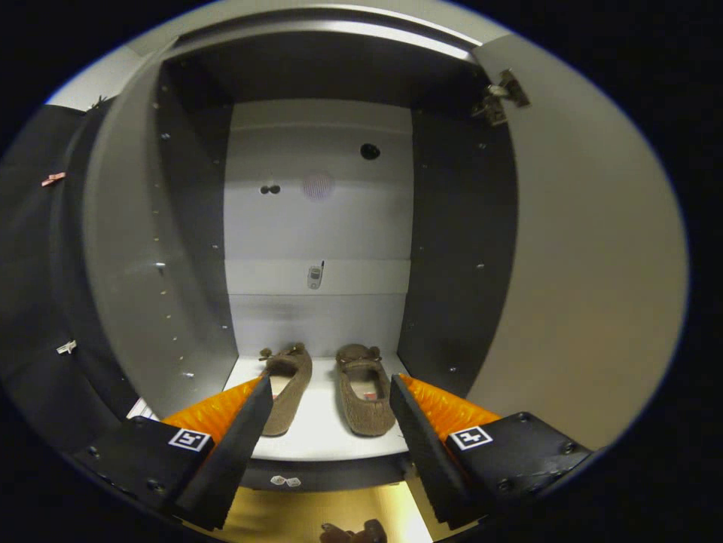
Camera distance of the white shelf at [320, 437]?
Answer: 10.2 inches.
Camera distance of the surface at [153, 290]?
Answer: 6.9 inches.
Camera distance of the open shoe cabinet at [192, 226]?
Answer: 10.2 inches.
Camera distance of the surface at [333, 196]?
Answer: 16.1 inches.
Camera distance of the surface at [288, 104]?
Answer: 13.7 inches.
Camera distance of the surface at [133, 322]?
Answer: 5.4 inches.
